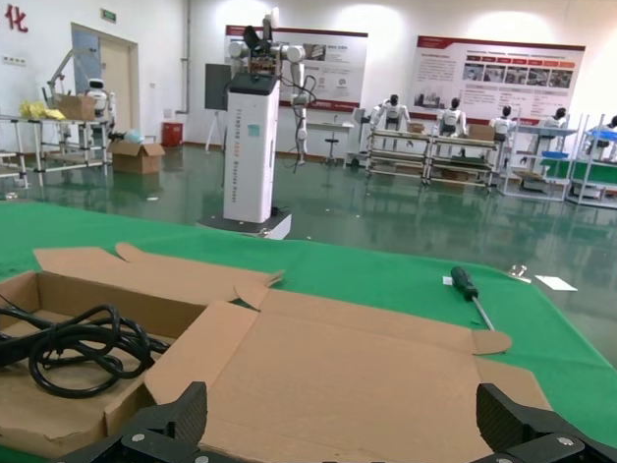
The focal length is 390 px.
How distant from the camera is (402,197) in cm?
498.4

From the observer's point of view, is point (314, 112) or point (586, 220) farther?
point (314, 112)

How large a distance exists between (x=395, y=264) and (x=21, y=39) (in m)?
5.841

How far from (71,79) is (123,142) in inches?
44.14

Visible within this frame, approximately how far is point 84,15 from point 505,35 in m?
6.063

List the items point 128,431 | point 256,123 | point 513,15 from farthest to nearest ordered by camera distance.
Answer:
point 513,15, point 256,123, point 128,431

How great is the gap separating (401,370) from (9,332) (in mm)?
439

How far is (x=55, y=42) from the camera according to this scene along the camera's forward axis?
16.375ft

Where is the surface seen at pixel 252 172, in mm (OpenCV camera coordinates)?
(-372, -387, 2538)

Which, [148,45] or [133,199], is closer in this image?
[133,199]

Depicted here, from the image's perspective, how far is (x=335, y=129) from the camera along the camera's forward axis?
646.4cm

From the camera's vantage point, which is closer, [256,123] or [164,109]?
[256,123]

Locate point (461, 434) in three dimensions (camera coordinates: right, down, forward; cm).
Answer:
(12.6, 16.8, 31.4)

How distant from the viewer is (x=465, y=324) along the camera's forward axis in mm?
555

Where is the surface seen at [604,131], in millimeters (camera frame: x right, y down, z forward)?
(3912, -1325, 4990)

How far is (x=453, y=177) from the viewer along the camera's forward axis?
5.913m

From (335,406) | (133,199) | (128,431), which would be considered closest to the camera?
(128,431)

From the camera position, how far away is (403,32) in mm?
6022

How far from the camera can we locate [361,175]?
6.024m

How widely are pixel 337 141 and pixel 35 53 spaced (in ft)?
14.199

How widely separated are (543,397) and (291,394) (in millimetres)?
250

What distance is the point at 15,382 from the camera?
367mm

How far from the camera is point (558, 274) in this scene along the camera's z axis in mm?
2995
